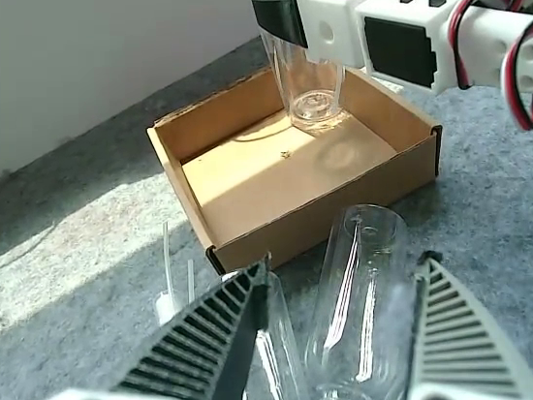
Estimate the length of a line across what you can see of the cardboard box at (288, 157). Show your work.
Real size ≈ 15.1 cm
Edge pixels: (184, 210), (403, 100)
Size in the image = √((403 - 184)² + (210 - 100)²) = 245 px
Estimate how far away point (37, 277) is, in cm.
31.5
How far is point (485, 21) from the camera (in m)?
0.15
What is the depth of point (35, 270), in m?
0.32
